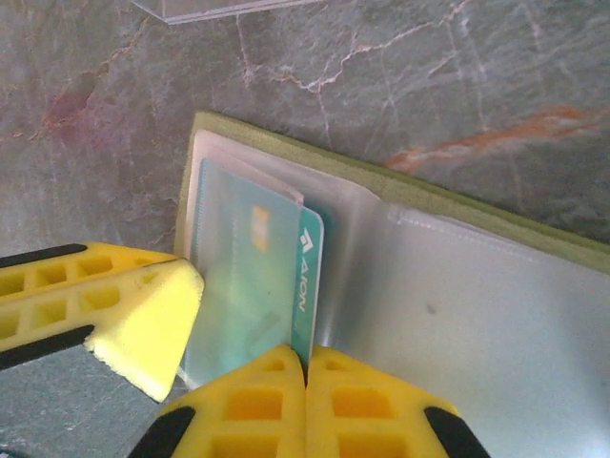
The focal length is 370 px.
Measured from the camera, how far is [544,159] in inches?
2.91

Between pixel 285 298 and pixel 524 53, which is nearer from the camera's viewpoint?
pixel 524 53

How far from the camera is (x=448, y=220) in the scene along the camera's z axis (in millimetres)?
84

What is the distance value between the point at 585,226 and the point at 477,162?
0.078ft

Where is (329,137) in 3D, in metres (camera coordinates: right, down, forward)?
(0.006, -0.024, 0.102)

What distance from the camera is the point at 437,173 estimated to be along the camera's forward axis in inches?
3.39

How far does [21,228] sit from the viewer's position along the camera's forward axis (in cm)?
24.1

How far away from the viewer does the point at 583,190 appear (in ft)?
0.23

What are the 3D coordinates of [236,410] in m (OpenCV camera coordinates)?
(-0.014, 0.035, 0.070)

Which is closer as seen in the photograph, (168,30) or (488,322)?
(488,322)

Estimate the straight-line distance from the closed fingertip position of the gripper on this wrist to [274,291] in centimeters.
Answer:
2.4

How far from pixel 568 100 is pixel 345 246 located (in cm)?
5.8

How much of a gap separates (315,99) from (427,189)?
0.131 feet

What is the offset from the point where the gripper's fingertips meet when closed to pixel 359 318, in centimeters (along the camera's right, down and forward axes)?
(1.3, -1.0, 0.7)

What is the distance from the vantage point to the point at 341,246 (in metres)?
0.10

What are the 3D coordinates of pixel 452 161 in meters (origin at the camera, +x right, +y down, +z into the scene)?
(0.032, -0.015, 0.084)

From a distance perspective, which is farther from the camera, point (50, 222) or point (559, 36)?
point (50, 222)

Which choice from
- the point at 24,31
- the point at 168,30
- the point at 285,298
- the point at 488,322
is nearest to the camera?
the point at 488,322

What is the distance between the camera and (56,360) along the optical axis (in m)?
0.09

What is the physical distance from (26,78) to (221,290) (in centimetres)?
18.8

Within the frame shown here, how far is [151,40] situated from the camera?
0.14m

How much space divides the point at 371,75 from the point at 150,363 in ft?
0.32

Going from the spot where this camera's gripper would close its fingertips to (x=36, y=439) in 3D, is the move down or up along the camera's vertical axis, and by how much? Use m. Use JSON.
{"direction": "down", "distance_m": 0.018}

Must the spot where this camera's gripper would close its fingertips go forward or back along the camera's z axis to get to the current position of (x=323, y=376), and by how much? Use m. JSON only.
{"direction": "back", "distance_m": 0.019}

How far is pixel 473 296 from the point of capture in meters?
0.08

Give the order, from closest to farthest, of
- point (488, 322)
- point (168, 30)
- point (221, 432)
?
point (221, 432) → point (488, 322) → point (168, 30)

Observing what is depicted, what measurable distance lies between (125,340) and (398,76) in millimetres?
95
